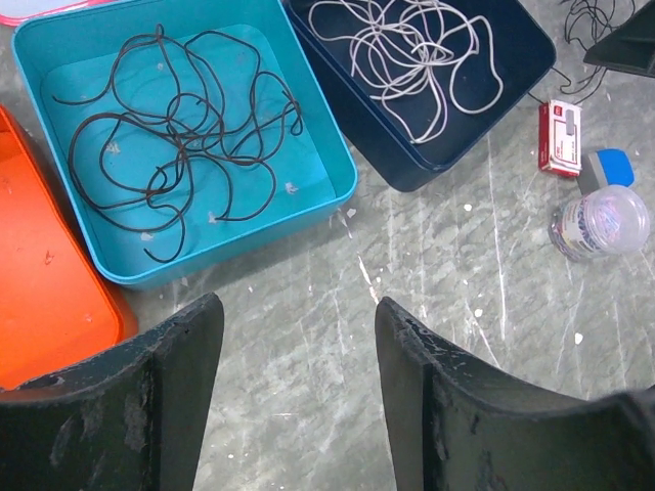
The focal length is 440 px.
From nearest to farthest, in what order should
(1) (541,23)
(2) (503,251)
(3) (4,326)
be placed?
(3) (4,326) → (2) (503,251) → (1) (541,23)

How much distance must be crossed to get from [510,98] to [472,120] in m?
0.04

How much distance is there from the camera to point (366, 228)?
37.4 cm

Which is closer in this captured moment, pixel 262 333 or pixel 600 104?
pixel 262 333

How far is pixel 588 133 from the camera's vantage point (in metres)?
0.46

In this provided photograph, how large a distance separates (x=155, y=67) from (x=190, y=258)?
17.2 cm

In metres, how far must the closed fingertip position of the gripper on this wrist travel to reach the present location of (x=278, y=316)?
0.20

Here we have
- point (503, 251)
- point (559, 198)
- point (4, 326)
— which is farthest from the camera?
point (559, 198)

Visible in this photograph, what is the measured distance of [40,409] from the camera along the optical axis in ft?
0.16

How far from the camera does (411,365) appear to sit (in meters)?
0.09

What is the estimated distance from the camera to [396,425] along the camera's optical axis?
0.354 ft

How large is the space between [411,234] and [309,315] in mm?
114

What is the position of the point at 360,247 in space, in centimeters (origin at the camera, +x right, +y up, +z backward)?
(2.7, -0.1, -37.0)

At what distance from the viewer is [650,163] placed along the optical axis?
0.48m

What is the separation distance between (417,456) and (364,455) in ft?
0.92

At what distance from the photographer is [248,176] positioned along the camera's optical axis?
351 mm

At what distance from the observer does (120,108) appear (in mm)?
334

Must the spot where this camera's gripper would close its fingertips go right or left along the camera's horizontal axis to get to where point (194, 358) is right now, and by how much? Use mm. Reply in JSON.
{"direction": "left", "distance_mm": 24}

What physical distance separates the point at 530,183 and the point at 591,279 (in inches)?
4.29

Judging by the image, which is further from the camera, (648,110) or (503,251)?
(648,110)

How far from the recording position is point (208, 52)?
14.16 inches

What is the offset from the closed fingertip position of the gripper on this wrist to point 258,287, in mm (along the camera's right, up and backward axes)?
(-44, -14, -192)

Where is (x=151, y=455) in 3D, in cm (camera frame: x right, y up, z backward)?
(-3.3, -4.0, -8.3)

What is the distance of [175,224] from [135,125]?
83mm

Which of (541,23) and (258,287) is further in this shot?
(541,23)

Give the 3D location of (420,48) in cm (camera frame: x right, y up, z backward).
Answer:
(8.6, 18.4, -41.5)

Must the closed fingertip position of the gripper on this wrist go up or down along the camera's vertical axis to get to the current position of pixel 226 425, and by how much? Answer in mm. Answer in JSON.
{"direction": "down", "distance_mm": 112}
